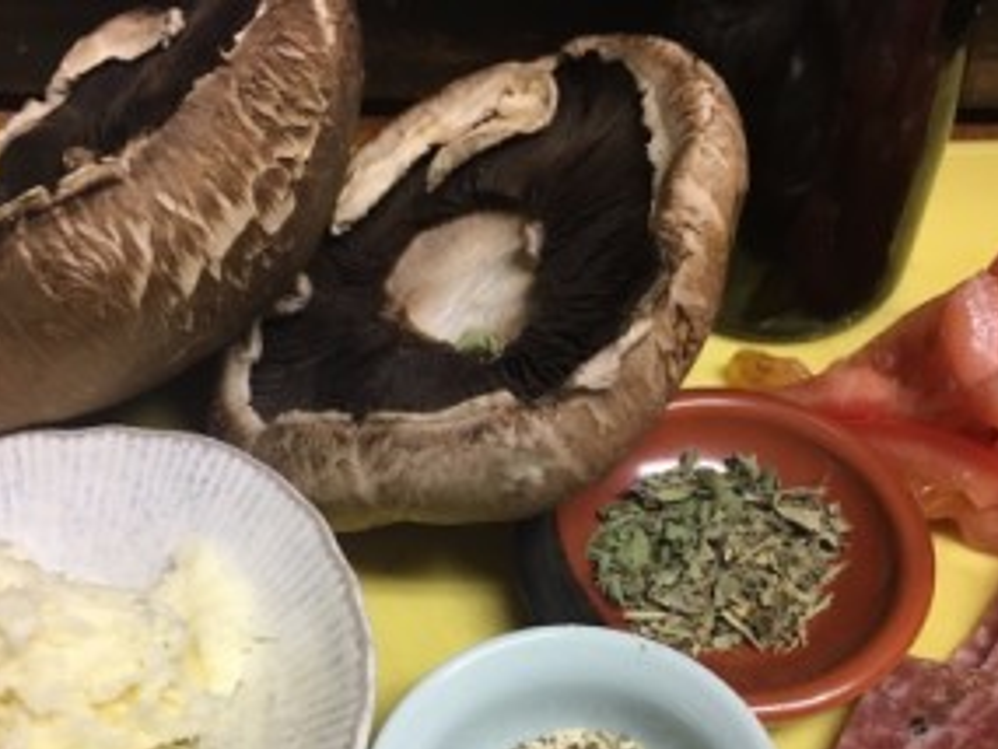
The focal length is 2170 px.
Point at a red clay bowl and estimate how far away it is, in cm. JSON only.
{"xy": [796, 460], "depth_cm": 48.3}
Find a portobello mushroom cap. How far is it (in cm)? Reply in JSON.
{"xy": [502, 288], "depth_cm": 48.5}
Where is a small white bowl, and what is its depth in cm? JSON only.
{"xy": [544, 705], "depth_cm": 44.0}
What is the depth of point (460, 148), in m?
0.48
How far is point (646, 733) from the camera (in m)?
0.44
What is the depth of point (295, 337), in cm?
47.3
